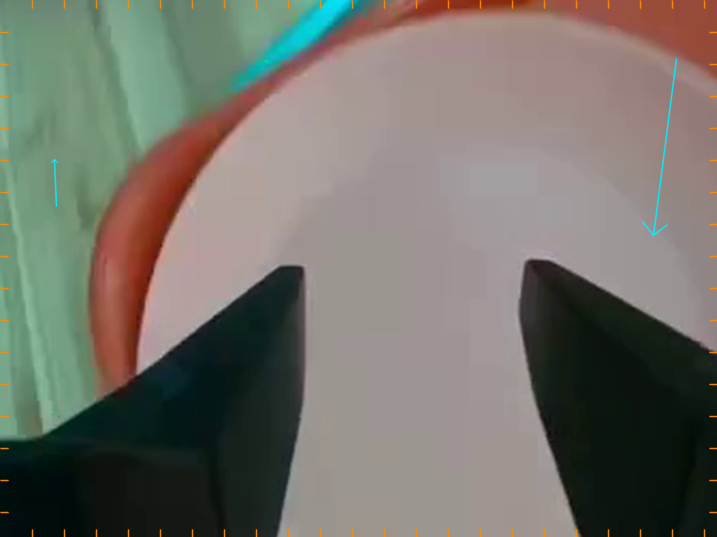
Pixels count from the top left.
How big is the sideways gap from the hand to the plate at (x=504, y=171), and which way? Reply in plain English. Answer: 45 millimeters right, more or less.
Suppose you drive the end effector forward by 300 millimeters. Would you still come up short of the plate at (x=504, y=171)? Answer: No.
